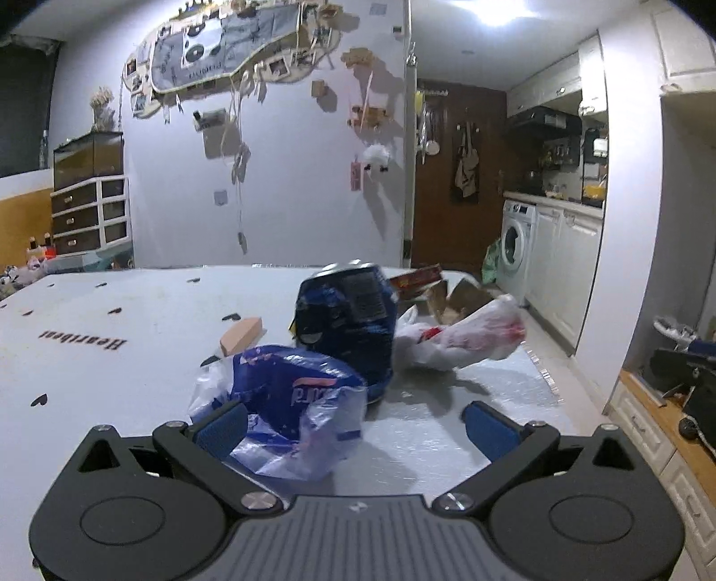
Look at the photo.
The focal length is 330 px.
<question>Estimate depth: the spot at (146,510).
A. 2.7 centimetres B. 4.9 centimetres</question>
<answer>B</answer>
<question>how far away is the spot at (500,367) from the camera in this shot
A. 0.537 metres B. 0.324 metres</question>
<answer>B</answer>
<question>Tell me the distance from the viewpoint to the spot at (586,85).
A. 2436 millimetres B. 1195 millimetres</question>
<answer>B</answer>
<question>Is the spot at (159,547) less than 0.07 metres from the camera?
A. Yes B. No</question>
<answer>A</answer>
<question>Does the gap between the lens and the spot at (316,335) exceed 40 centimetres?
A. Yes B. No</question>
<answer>B</answer>
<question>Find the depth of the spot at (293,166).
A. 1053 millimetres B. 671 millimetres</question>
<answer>A</answer>
